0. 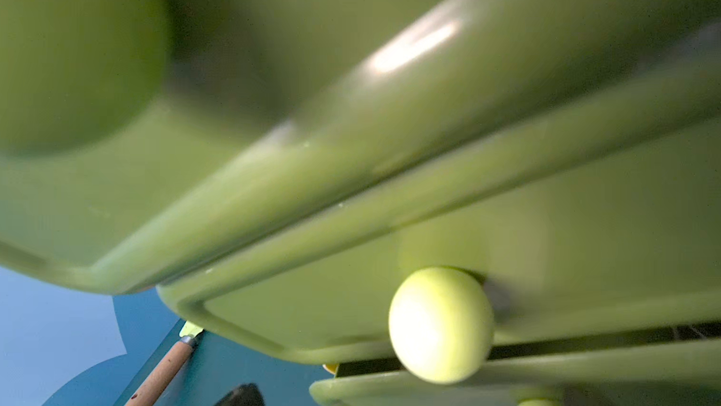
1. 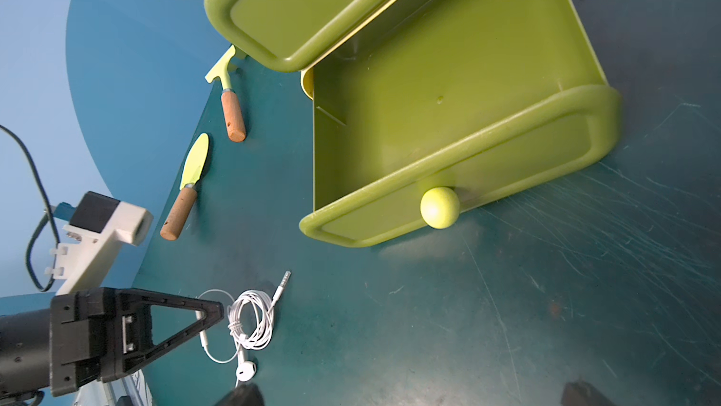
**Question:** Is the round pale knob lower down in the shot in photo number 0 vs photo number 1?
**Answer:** yes

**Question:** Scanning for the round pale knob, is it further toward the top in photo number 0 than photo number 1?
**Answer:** no

